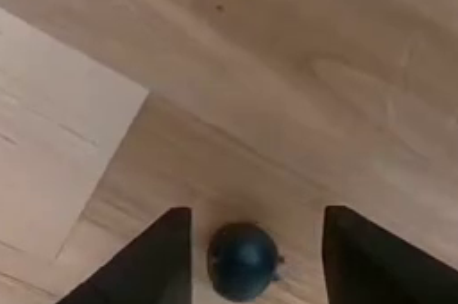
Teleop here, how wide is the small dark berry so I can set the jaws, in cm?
1.5 cm.
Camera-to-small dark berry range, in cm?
11.5 cm.
